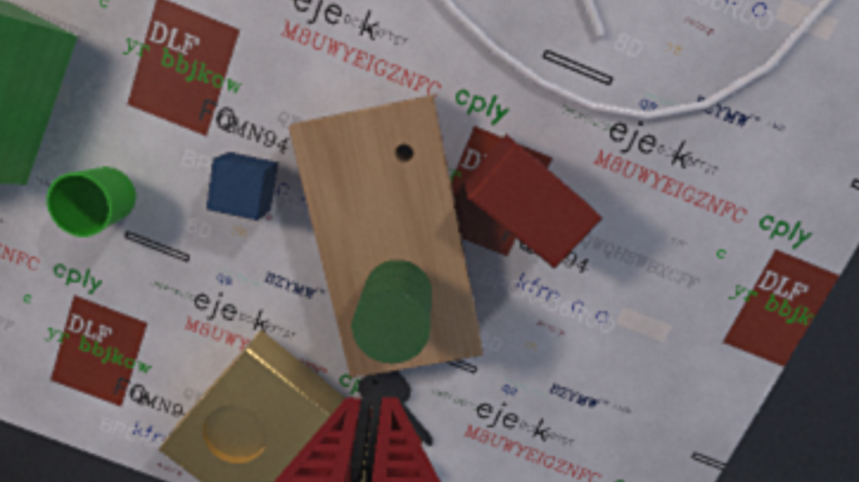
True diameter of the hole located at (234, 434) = 3.5 cm
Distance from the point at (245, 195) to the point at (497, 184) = 12.0 cm
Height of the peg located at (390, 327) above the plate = 4.4 cm
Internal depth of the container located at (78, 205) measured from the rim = 2.2 cm
